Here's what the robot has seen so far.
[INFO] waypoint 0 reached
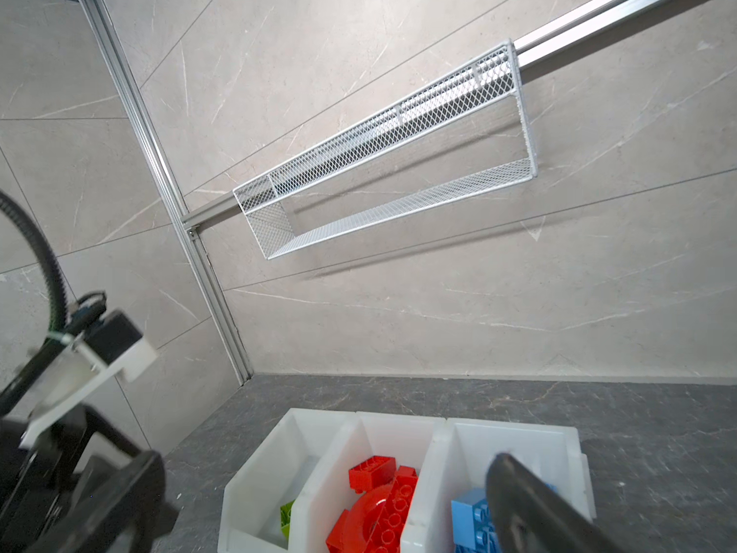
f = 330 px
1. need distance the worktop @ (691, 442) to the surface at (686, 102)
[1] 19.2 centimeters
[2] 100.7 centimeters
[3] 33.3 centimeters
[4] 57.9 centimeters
3
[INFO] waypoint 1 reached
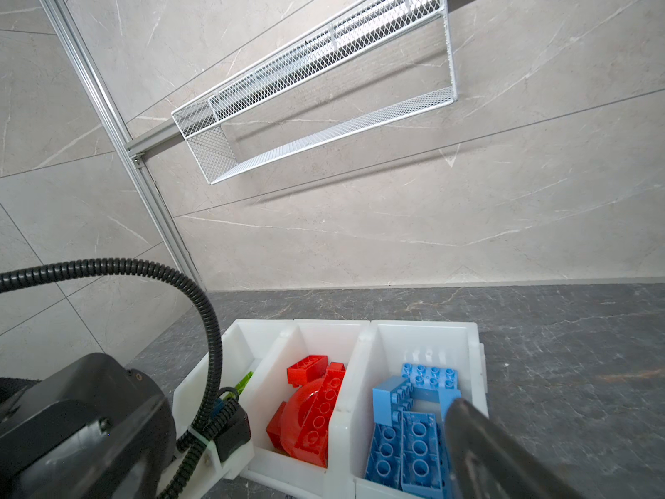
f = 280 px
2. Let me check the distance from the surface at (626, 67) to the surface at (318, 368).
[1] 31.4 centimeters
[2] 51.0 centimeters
2
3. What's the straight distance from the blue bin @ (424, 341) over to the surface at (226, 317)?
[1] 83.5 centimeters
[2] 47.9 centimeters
2
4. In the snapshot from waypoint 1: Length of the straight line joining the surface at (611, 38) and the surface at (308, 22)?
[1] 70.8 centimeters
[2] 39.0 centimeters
2
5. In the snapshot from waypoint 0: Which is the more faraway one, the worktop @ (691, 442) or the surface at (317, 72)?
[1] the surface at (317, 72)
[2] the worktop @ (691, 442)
1
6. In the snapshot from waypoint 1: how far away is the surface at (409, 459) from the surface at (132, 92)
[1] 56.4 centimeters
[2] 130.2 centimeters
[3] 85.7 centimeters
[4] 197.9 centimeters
3
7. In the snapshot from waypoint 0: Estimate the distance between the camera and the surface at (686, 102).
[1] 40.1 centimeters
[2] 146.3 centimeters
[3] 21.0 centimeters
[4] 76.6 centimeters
1
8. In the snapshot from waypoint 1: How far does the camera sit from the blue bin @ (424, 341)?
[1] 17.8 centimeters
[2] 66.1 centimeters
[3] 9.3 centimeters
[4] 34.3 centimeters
4
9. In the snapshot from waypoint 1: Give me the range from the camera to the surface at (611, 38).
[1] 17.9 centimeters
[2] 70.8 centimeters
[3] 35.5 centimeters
3
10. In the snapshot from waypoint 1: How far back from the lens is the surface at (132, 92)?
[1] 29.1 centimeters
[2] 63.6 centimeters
2
